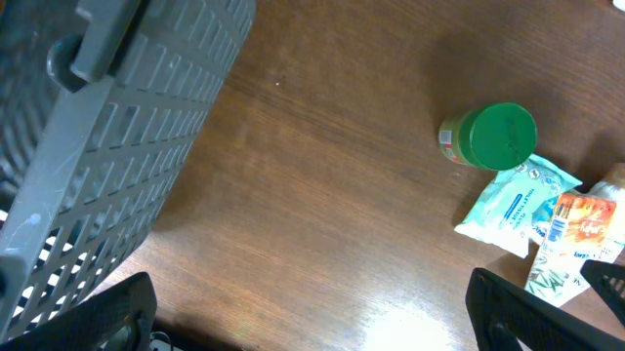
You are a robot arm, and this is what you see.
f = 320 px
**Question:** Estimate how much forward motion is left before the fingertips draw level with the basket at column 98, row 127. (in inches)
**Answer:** 2.9 in

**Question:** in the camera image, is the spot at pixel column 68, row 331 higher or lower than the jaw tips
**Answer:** lower

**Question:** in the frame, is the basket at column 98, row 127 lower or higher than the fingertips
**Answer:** higher

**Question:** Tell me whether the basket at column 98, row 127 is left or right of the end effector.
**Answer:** left

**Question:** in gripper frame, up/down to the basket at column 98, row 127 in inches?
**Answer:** 1.1 in up

